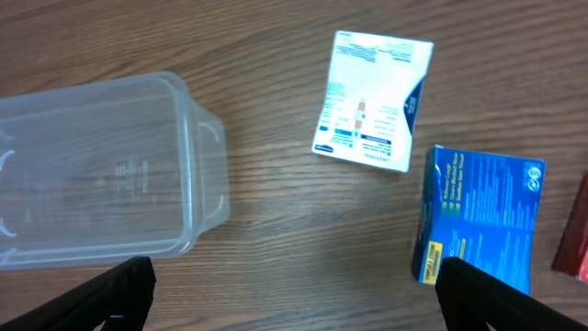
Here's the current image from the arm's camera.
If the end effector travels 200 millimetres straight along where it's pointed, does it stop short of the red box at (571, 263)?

nope

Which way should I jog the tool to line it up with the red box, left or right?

right

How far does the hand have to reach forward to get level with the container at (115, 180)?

approx. 217 millimetres

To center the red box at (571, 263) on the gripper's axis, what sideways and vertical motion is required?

right 219 millimetres, down 96 millimetres

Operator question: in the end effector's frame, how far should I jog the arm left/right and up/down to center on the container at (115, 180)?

left 196 millimetres, down 81 millimetres

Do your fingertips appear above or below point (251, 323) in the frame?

above

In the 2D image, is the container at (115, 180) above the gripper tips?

yep

